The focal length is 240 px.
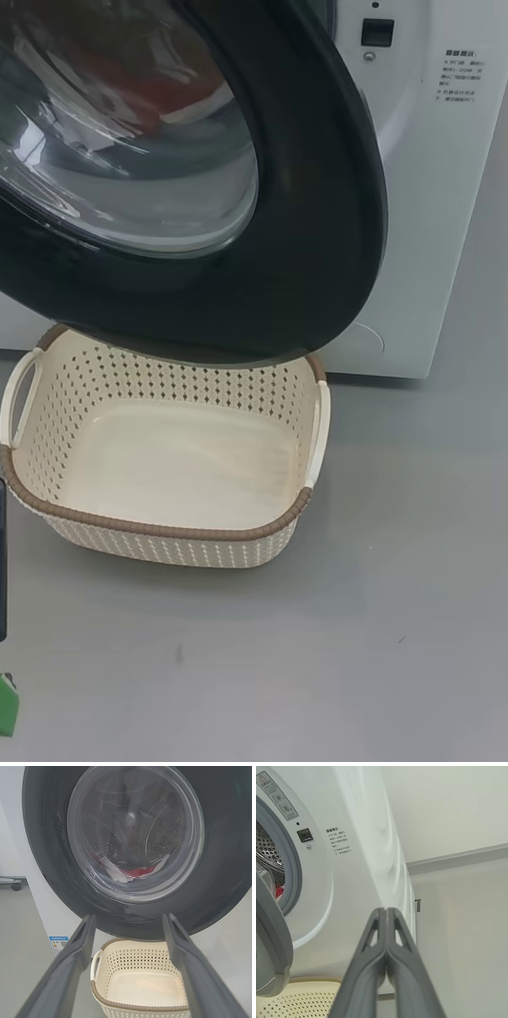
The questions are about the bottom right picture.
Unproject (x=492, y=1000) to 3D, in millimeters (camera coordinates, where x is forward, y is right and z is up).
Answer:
(499, 224, -220)

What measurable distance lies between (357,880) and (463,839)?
0.66 m

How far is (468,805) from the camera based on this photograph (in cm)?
85.7

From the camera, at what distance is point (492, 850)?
1.00m

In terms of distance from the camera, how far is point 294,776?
0.32 m

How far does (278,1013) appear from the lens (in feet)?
1.85

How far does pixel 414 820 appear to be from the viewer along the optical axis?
2.975 ft

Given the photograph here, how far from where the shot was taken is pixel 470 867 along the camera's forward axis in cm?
93.7

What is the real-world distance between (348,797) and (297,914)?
0.25m

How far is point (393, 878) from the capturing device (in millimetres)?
542

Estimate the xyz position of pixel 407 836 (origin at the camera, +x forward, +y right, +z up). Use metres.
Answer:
(0.942, 0.097, 0.215)

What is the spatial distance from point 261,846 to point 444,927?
52.3cm

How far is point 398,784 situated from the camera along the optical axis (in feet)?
2.78

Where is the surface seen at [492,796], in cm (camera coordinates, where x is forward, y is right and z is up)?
(83.5, 37.2, 32.3)

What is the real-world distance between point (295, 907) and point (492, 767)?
2.458ft

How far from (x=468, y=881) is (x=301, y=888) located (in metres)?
0.63

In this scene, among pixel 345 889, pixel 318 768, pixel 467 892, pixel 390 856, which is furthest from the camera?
pixel 467 892

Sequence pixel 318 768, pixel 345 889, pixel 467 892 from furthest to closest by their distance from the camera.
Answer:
1. pixel 467 892
2. pixel 345 889
3. pixel 318 768

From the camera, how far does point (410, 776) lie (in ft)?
2.72

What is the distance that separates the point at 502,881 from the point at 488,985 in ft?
1.33

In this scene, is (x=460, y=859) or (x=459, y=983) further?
(x=460, y=859)

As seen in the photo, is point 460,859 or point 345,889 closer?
point 345,889

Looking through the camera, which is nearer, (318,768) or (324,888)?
(318,768)
